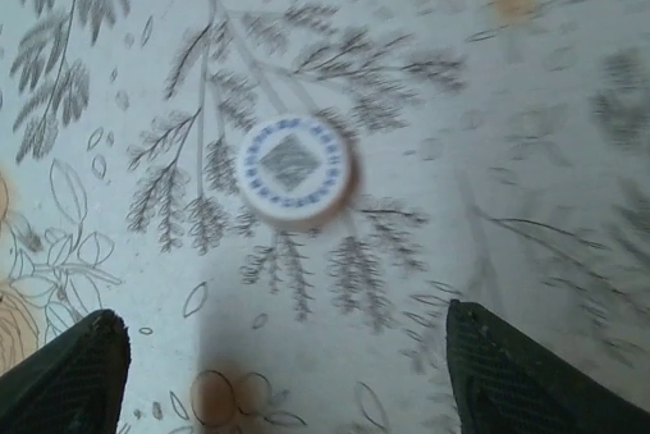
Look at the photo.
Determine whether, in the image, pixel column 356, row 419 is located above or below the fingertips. below
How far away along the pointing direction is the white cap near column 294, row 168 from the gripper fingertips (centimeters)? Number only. 4.7
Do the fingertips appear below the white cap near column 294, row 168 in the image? yes
